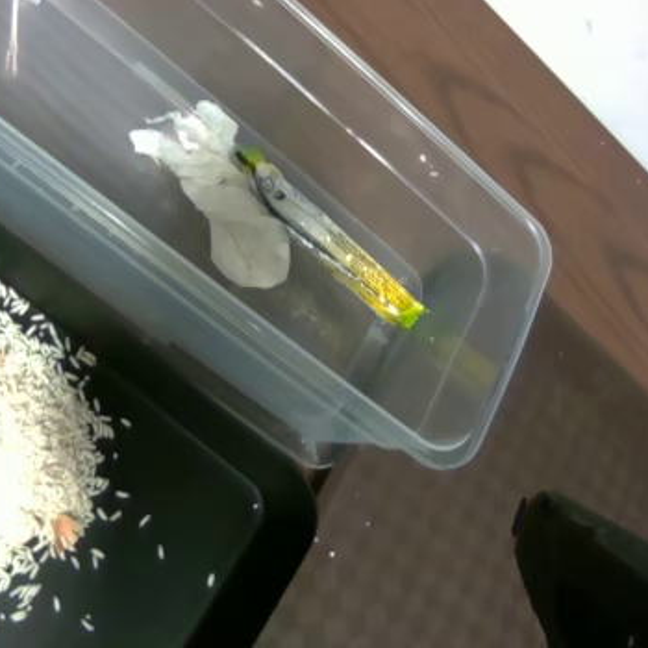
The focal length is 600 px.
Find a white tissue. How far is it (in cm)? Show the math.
Location: (191, 147)
Edge pixels: (168, 113), (284, 278)
Apparent span = √((284 − 168)² + (278 − 113)²) = 202 px
Actual span ≈ 10.5 cm
Depth = focal length × actual span / apparent span = 600 × 10.5 / 202 = 31.2 cm
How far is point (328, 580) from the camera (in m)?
0.313
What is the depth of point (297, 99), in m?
0.363
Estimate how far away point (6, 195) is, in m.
0.234
